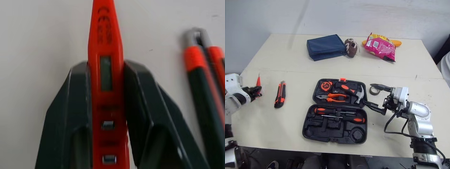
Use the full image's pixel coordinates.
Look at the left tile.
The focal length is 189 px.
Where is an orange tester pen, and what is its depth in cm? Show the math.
Location: (107, 79)
Opposite edges: (89, 65), (123, 64)
Size in pixels = sqrt((123 - 89)**2 + (65 - 64)**2) = 34 px
Physical size ~ 1.5 cm
Distance = focal length * physical size / size in pixels = 189 * 1.5 / 34 = 8.3 cm
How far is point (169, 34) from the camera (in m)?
0.163
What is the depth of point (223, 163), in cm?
11.5
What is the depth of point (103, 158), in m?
0.081
